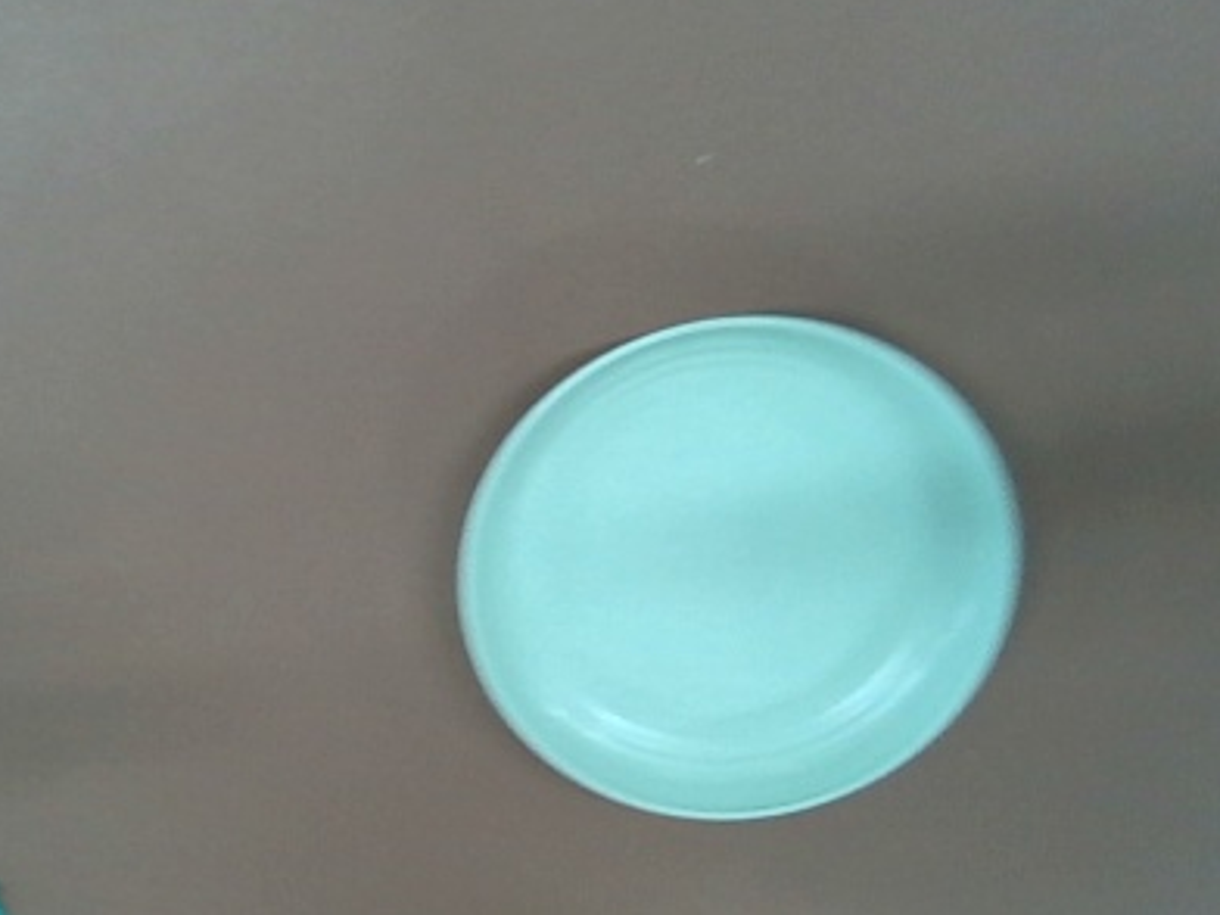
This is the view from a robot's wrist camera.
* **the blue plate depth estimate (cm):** 45.3
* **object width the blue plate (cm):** 19.8
